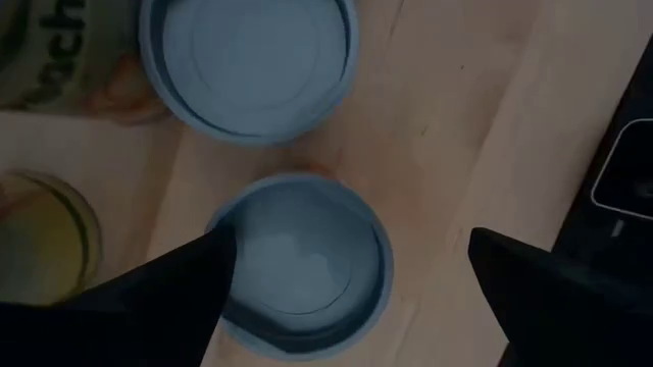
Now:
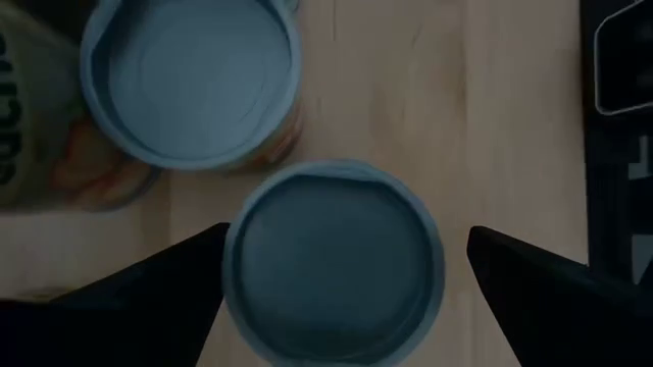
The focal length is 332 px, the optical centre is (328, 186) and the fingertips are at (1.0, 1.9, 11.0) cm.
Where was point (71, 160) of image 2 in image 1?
[108, 90]
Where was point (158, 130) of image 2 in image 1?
[195, 87]
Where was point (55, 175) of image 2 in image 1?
[91, 101]
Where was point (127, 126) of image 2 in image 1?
[169, 73]
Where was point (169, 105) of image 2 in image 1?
[213, 68]
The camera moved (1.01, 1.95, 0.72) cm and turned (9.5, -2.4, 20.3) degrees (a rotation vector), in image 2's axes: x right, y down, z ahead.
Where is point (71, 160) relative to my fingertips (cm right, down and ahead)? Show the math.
Match in image 1: (108, 90)
Lens distortion: small
Without the rotation = (108, 90) rotated by (-9.5, 2.4, -20.3) degrees = (121, 224)
Disparity in y = 224 - 160 = 64 px
Pixels from centre = 224 - 186 = 38 px
Depth = (focal length * move down - pixels from centre * move ahead) / disparity = (332 * 1.95 - 38 * 0.72) / 64 = (647.4 - 27.36) / 64 = 620.04 / 64 = 9.7 cm
Right of the camera = (x - centre x) * depth / focal length = (71 - 328) * 9.7 / 332 = -7.5 cm
Down from the camera = (y - centre y) * depth / focal length = (160 - 186) * 9.7 / 332 = -0.8 cm
From the fingertips = (right, down, depth) - fingertips = (-7.5, -0.8, 9.7) - (1.0, 1.9, 11.0) = (-8.5, -2.7, -1.3) cm
If I closed now, would that point be between the fingertips? no
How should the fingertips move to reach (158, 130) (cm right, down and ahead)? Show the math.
Match in image 1: (195, 87)
Lens distortion: small
Without the rotation = (195, 87) rotated by (-9.5, 2.4, -20.3) degrees = (198, 192)
Disparity in y = 192 - 130 = 62 px
Pixels from centre = 192 - 186 = 6 px
Depth = (focal length * move down - pixels from centre * move ahead) / disparity = (332 * 1.95 - 6 * 0.72) / 62 = (647.4 - 4.32) / 62 = 643.08 / 62 = 10.4 cm
Right of the camera = (x - centre x) * depth / focal length = (158 - 328) * 10.4 / 332 = -5.3 cm
Down from the camera = (y - centre y) * depth / focal length = (130 - 186) * 10.4 / 332 = -1.8 cm
From the fingertips = (right, down, depth) - fingertips = (-5.3, -1.8, 10.4) - (1.0, 1.9, 11.0) = (-6.3, -3.7, -0.6) cm
If I closed now, would that point be between the fingertips? no
